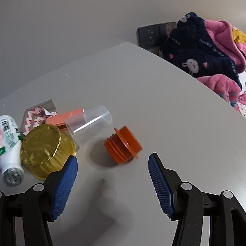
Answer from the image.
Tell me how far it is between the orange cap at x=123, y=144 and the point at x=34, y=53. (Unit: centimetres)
34.1
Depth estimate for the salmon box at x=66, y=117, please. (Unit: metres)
0.219
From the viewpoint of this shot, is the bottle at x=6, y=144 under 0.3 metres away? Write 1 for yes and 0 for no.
1
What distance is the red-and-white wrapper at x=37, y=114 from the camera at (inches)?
8.8
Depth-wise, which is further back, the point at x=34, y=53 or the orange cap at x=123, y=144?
point at x=34, y=53
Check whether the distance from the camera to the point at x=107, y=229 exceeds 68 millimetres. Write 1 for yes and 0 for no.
1
